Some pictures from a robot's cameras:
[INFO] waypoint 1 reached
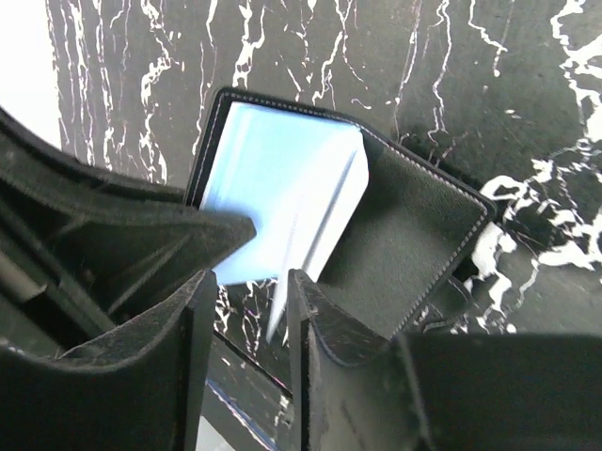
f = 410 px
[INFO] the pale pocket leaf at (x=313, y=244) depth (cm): 22.0
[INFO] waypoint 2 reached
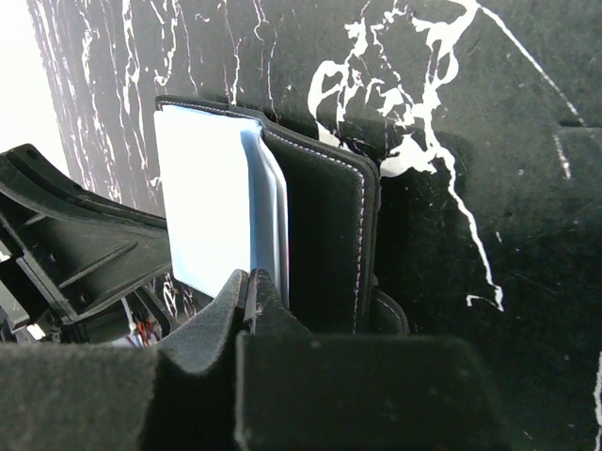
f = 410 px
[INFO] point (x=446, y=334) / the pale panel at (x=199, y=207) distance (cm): 11.8
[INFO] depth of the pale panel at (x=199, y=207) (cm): 18.9
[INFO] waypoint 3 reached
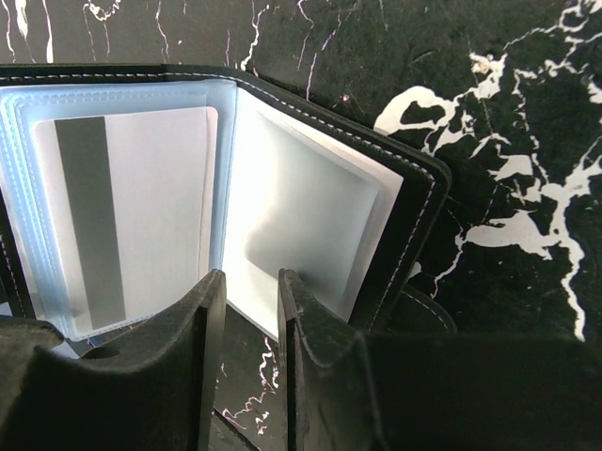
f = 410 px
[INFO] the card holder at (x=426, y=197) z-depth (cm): 10.7
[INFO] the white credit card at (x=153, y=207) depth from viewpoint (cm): 13.5
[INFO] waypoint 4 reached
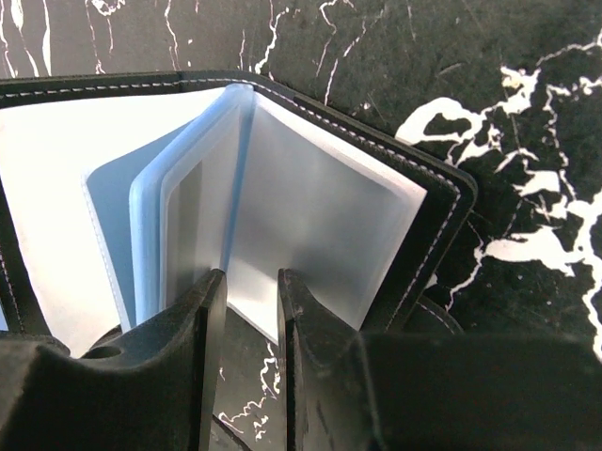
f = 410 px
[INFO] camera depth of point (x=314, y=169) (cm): 12.4
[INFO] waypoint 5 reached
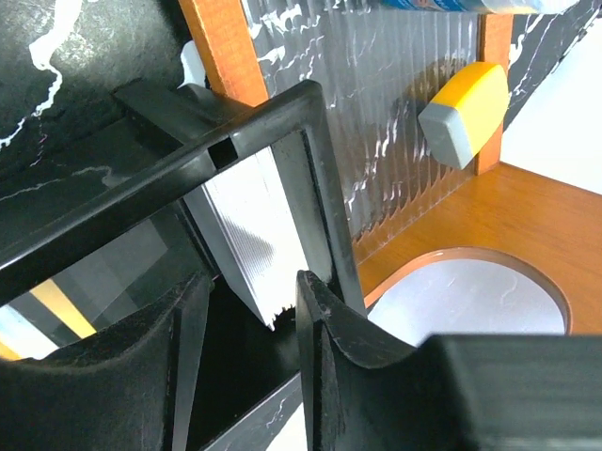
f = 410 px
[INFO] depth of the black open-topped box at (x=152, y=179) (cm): 9.3
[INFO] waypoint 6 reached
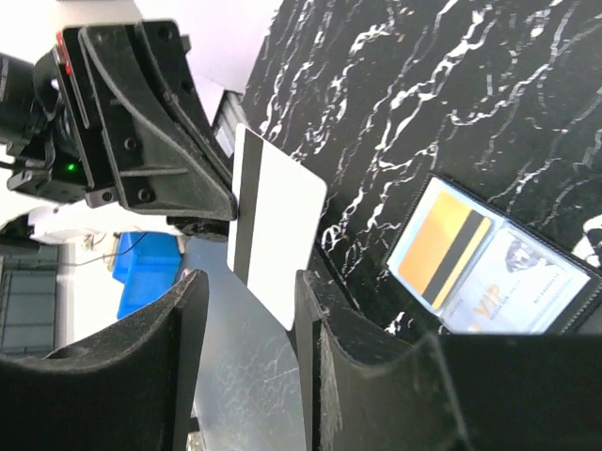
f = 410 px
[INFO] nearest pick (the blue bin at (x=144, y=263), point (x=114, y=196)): point (x=114, y=196)
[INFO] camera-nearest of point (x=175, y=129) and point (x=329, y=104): point (x=175, y=129)
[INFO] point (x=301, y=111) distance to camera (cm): 56.1
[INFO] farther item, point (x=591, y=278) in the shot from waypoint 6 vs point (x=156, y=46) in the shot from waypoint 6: point (x=591, y=278) in the shot from waypoint 6
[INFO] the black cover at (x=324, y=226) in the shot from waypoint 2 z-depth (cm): 14.4
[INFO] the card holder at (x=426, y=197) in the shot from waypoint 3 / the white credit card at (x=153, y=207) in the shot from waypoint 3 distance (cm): 8.7
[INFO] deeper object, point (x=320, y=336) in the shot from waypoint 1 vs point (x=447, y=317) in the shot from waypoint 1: point (x=447, y=317) in the shot from waypoint 1
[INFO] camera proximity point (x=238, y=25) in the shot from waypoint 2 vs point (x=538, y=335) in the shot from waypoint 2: point (x=538, y=335) in the shot from waypoint 2
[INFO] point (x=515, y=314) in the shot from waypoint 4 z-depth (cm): 11.2
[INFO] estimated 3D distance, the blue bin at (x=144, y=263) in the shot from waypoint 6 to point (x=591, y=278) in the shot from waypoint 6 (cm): 83.5
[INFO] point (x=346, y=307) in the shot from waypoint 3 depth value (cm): 13.7
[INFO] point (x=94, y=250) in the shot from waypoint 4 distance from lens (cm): 12.0
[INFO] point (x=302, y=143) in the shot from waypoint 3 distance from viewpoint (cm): 12.4
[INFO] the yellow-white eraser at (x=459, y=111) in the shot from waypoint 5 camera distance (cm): 23.1
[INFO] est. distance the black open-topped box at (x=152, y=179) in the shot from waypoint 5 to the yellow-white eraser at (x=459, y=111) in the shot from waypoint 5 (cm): 19.1
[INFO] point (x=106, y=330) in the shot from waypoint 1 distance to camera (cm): 15.3
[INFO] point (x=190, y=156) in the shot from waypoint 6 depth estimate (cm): 19.5
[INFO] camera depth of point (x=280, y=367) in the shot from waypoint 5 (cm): 17.1
